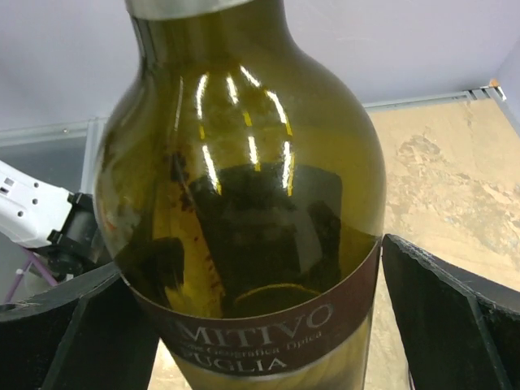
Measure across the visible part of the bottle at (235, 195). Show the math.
Actual span ≈ 7.3 cm
Edges: (94, 195), (384, 195)
Span in pixels = 384 − 94 = 290 px
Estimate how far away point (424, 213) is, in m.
0.576
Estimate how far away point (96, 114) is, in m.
0.652
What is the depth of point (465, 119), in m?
0.683
